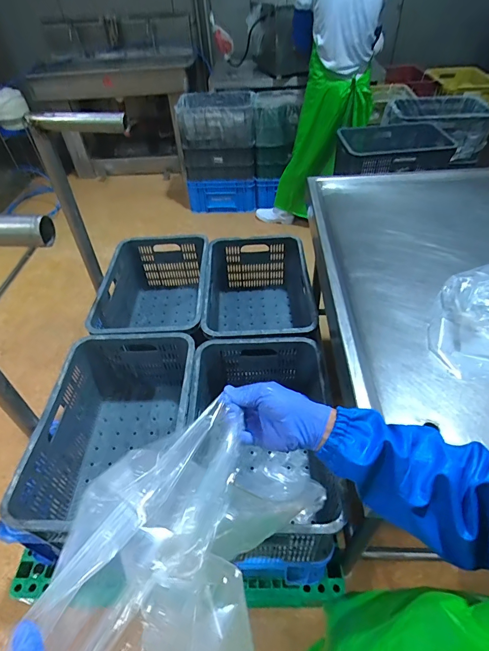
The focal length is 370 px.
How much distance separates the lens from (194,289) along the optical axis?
162.5cm

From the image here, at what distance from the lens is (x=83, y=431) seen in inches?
44.23

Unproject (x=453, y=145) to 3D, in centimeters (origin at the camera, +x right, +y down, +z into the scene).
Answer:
(106.4, -91.9, 188.5)

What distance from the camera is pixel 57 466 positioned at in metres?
0.961

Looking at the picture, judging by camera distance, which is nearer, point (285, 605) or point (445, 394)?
point (445, 394)

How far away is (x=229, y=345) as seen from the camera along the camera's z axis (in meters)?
1.109

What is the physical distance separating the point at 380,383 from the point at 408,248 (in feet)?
1.631

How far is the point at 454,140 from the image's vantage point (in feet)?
6.186

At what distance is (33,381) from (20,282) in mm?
919

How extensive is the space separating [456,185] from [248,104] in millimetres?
1741

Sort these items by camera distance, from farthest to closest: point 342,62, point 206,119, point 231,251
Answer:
point 206,119 → point 342,62 → point 231,251

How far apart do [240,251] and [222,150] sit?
1524 millimetres

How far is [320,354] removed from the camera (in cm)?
102.5

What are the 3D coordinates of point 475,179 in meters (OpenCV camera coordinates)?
(0.780, -0.494, 1.251)

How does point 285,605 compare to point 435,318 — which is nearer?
point 435,318

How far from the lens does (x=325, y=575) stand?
3.622 feet

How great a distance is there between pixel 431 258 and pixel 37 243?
0.972m

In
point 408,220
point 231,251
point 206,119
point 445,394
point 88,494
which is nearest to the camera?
point 88,494

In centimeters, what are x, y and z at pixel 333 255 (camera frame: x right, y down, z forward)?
(24.8, -19.7, 103.5)

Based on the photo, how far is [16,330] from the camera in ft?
6.866

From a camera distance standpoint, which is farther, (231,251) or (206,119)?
(206,119)

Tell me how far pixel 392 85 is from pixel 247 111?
0.944 meters

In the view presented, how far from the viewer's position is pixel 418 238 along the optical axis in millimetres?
1119
